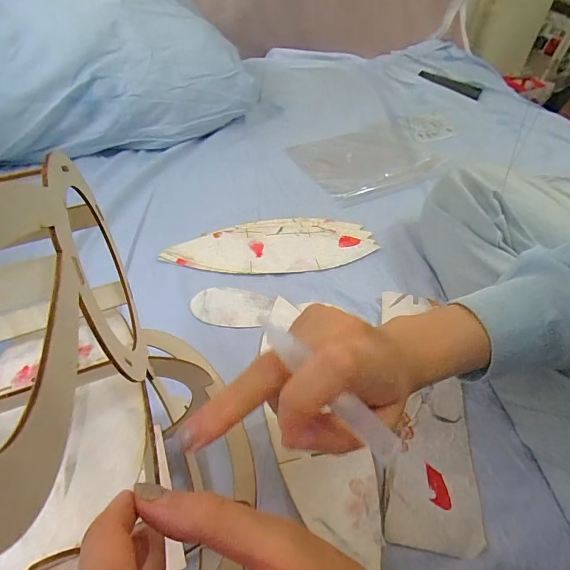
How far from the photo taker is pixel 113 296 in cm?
22.5

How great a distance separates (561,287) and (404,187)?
35.8 cm

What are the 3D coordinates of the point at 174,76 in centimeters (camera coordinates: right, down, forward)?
(-17.4, -32.8, 58.1)

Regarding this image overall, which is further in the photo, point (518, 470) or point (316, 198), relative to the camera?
point (316, 198)

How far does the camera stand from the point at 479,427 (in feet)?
1.167

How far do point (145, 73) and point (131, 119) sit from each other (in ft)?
0.237

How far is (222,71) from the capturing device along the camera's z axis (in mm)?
622

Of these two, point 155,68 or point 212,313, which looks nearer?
point 212,313

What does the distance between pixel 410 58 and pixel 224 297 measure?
980mm

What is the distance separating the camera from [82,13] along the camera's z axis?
0.563m

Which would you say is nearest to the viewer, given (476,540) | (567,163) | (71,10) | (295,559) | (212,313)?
(295,559)

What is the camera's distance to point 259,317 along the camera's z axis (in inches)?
16.33

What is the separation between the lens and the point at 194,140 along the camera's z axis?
2.114 ft

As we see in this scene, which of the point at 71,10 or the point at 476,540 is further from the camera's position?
the point at 71,10

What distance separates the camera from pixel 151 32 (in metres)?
0.573

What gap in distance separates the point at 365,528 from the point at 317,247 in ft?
1.052

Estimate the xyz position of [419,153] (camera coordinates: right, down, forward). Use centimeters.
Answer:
(25.0, -24.5, 68.9)

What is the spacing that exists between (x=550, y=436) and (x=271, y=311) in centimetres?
29.1

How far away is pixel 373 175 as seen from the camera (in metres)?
0.635

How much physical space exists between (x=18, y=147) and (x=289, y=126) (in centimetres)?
48.1

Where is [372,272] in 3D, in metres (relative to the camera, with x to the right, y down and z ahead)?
(0.114, -0.017, 0.483)

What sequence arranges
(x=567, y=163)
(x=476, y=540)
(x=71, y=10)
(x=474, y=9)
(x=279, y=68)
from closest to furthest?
(x=476, y=540) → (x=71, y=10) → (x=567, y=163) → (x=279, y=68) → (x=474, y=9)

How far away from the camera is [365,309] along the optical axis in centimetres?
44.2
